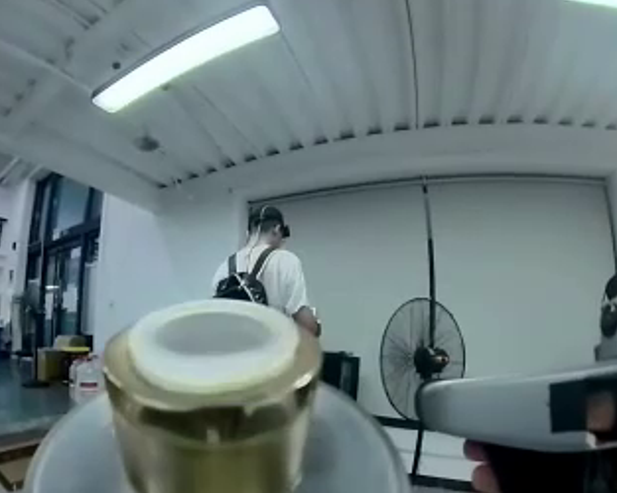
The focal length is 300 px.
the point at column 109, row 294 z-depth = 3.30 m
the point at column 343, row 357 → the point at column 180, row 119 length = 2.22 m
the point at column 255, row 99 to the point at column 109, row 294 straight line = 2.98 m
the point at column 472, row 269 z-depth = 2.56 m
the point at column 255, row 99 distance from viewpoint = 2.23 m
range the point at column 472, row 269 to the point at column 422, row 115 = 1.27 m
